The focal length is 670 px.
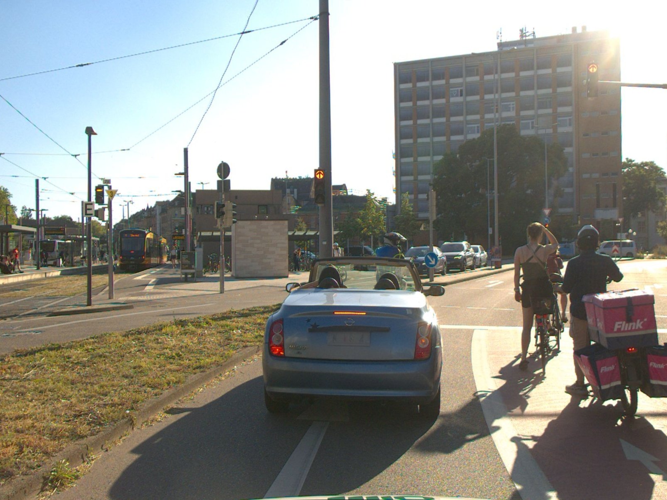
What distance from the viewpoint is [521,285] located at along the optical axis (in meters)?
8.79

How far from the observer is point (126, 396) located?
6.33 meters

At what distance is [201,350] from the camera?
9096 millimetres

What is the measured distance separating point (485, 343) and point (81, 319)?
9.33m

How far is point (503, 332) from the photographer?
12.2 m

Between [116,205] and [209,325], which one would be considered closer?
[209,325]

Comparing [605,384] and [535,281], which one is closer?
[605,384]

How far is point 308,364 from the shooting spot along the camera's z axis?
5726mm

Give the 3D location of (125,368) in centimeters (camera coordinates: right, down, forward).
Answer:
(-236, 129, 768)

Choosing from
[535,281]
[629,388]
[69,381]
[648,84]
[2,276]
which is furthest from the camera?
[2,276]

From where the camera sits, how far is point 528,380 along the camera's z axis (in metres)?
7.87

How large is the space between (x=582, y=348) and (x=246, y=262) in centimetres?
2845

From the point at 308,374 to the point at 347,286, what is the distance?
2154mm

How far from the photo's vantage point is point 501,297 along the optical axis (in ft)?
65.9

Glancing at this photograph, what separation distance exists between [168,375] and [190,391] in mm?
563

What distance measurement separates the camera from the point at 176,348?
9254mm

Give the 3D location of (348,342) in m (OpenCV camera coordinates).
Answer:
(0.13, 0.77, 5.87)

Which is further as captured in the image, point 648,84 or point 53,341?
point 648,84

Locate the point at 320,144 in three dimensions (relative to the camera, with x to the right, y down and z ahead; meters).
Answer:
(-0.33, -2.47, 16.56)

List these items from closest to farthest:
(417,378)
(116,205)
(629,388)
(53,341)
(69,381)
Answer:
(417,378)
(629,388)
(69,381)
(53,341)
(116,205)

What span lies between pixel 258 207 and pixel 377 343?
67573 millimetres

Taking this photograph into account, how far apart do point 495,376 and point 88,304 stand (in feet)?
50.6

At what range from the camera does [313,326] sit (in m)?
5.87
